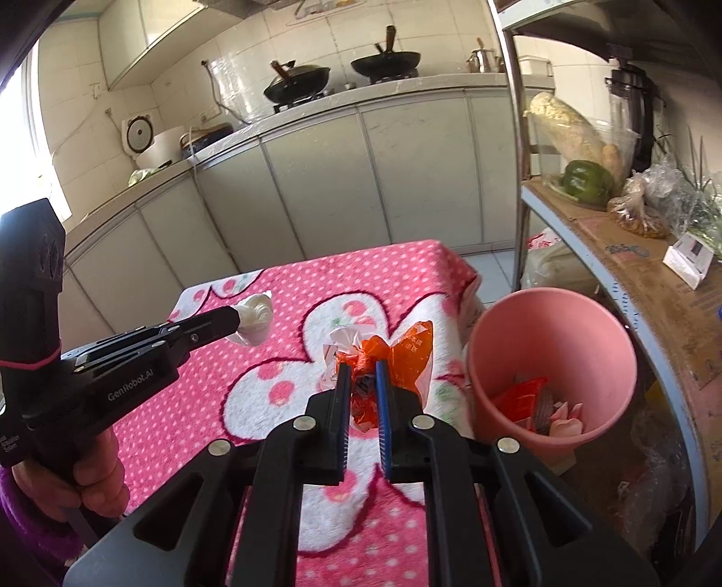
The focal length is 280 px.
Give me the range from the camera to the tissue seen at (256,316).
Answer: 17.9 cm
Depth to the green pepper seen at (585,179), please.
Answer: 33.3 cm
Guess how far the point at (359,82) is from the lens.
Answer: 114.8 cm
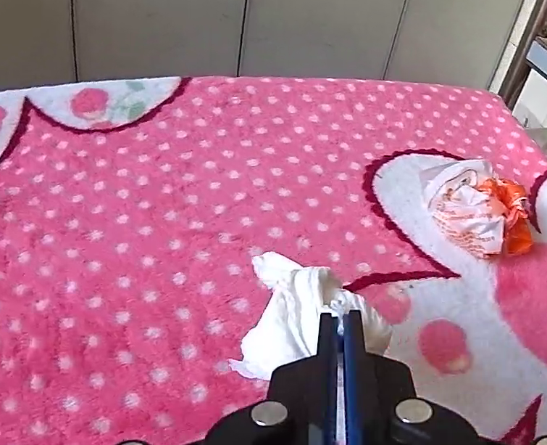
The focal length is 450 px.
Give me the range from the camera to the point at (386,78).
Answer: 114.6 cm
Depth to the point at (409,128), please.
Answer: 33.9 cm
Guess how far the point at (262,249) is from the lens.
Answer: 23.8 cm
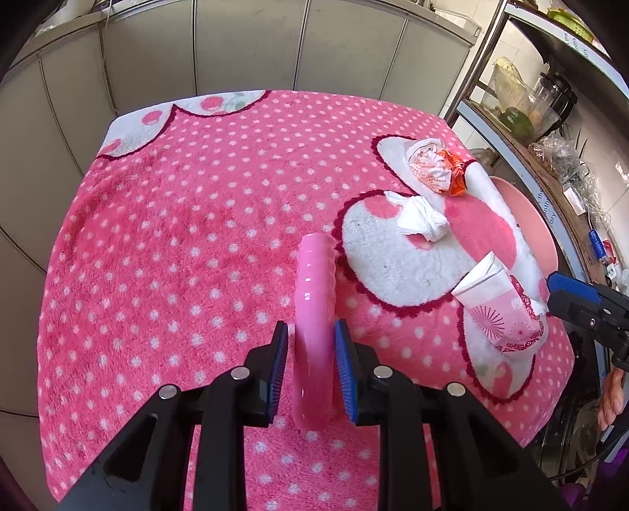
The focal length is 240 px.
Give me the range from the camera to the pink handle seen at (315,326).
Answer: 12.0 cm
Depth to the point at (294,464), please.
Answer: 9.8 cm
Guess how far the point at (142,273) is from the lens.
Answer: 13.6 cm
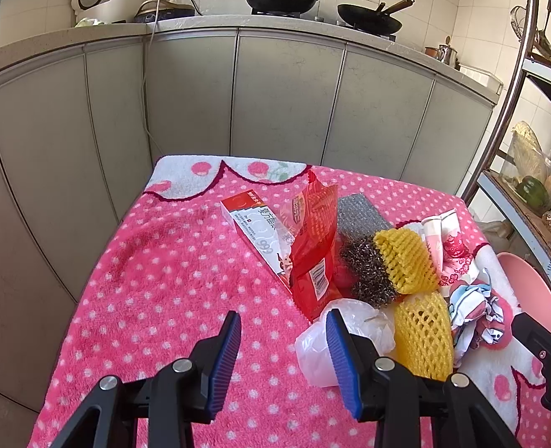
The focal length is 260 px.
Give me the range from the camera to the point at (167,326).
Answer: 18.0 cm
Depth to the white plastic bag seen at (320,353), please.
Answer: 13.8 cm
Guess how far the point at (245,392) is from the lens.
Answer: 14.8 cm
